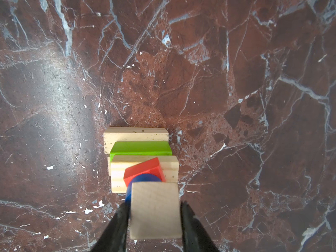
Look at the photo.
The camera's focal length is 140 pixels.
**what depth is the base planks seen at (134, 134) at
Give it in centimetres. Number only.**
16

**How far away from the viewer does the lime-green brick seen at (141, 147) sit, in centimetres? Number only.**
14

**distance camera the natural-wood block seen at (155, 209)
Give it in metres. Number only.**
0.08

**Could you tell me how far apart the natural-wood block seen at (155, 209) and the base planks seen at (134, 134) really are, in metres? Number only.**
0.09

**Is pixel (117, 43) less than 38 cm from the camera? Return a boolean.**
true

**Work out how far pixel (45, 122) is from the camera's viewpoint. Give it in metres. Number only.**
0.17

